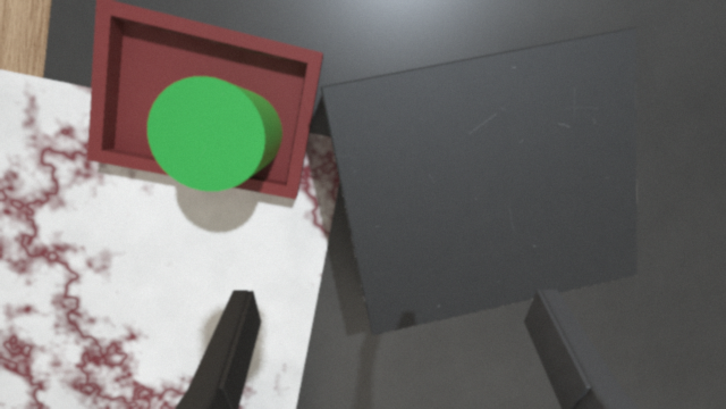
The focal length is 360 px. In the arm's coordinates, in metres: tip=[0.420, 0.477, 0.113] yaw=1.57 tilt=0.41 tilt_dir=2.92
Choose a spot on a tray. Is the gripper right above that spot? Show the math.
Tray: at (172, 55)
Going straight down, the gripper lands at: (365, 227)
Gap right in the picture ≈ -0.103 m
Gap up in the picture ≈ 0.089 m
Picture right, in the arm's axes = (cos(yaw), sin(yaw)) = (cos(1.57), sin(1.57)) = (0.001, 1.000)
Picture up, in the arm's axes = (-sin(yaw), cos(yaw)) = (-1.000, 0.001)
Move = gap right × picture right + gap up × picture up = -0.103 × (0.001, 1.000) + 0.089 × (-1.000, 0.001) = (-0.089, -0.103) m
Target = tip + move = (0.420, 0.477) + (-0.089, -0.103) = (0.331, 0.374) m
Distance to move = √((-0.089)² + (-0.103)²) = 0.136 m
Lined up (within 0.02 m)? 0.136 ≥ 0.02, so no
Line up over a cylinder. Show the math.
Cylinder: at (212, 133)
Going straight down, the gripper lands at: (365, 227)
Gap right in the picture ≈ -0.067 m
Gap up in the picture ≈ 0.048 m
Picture right, in the arm's axes = (cos(yaw), sin(yaw)) = (cos(1.57), sin(1.57)) = (0.001, 1.000)
Picture up, in the arm's axes = (-sin(yaw), cos(yaw)) = (-1.000, 0.001)
Move = gap right × picture right + gap up × picture up = -0.067 × (0.001, 1.000) + 0.048 × (-1.000, 0.001) = (-0.048, -0.067) m
Target = tip + move = (0.420, 0.477) + (-0.048, -0.067) = (0.372, 0.410) m
Distance to move = √((-0.048)² + (-0.067)²) = 0.082 m
Lined up before the move (within 0.02 m)? 0.082 ≥ 0.02, so no
